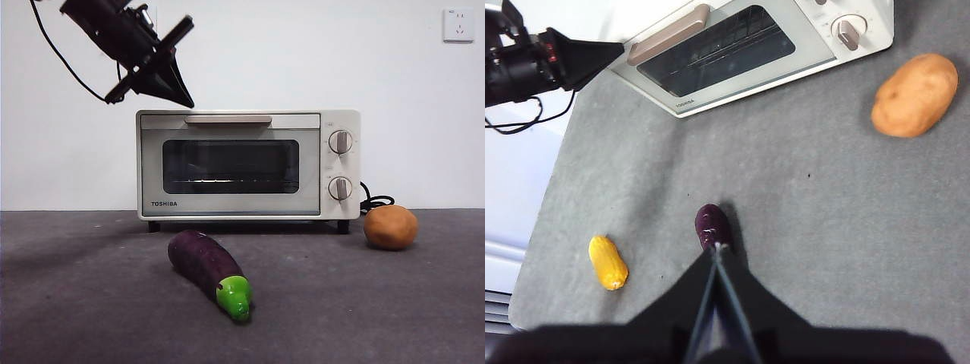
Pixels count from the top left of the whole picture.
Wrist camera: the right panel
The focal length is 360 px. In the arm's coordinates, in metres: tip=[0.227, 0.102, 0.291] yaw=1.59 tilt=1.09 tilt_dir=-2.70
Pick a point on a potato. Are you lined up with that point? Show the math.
Potato: pixel (914, 95)
Going straight down, the gripper lands at: (915, 351)
Gap right in the picture ≈ 0.073 m
Gap up in the picture ≈ 0.214 m
Picture right, in the arm's axes = (cos(yaw), sin(yaw)) = (cos(1.59), sin(1.59)) = (-0.019, 1.000)
Picture up, in the arm's axes = (-sin(yaw), cos(yaw)) = (-1.000, -0.019)
Move = gap right × picture right + gap up × picture up = 0.073 × (-0.019, 1.000) + 0.214 × (-1.000, -0.019) = (-0.215, 0.069) m
New position = tip + move = (0.227, 0.102) + (-0.215, 0.069) = (0.012, 0.171) m
Distance to move = √((-0.215)² + 0.069²) = 0.226 m
Lined up (within 0.02 m)? 0.226 ≥ 0.02, so no
